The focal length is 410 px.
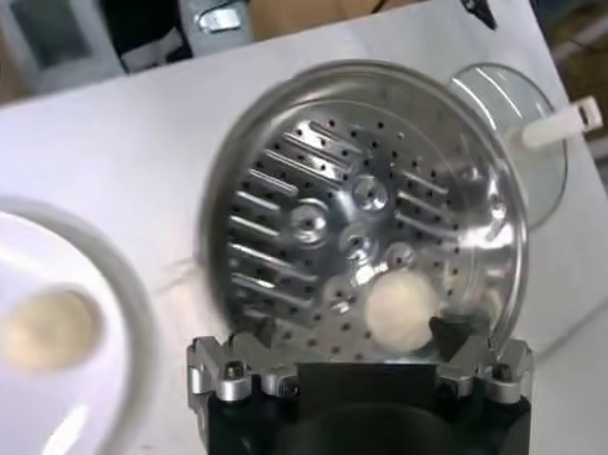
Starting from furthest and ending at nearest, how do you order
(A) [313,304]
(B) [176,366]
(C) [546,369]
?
(C) [546,369], (B) [176,366], (A) [313,304]

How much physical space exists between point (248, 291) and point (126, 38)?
2.764 ft

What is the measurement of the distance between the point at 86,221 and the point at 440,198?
1.261ft

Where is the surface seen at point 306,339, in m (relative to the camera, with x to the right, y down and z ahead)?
(0.003, 0.102, 0.374)

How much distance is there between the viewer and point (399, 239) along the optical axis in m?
0.410

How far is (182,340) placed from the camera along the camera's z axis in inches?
18.88

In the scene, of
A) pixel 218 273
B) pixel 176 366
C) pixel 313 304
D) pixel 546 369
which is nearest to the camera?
pixel 218 273

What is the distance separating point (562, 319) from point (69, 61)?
1.143 m

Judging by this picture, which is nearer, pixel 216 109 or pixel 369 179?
pixel 369 179

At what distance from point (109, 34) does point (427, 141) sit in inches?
33.81

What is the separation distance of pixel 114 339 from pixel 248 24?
95.1cm

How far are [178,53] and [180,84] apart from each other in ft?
1.870

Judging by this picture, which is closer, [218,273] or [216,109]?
[218,273]

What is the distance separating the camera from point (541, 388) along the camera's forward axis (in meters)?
0.561

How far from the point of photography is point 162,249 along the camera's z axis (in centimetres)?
48.6

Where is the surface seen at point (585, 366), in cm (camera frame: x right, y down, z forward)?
(40.3, 20.0, 55.3)

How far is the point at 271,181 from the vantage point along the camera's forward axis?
37.7 centimetres

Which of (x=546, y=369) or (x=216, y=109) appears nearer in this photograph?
(x=216, y=109)

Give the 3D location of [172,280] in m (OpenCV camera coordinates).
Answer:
(-0.150, 0.061, 0.485)

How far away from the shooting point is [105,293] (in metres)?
0.437

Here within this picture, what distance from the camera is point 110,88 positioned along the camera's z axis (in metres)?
0.493

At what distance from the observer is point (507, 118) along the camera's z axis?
2.186 ft

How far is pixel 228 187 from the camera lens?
0.351m
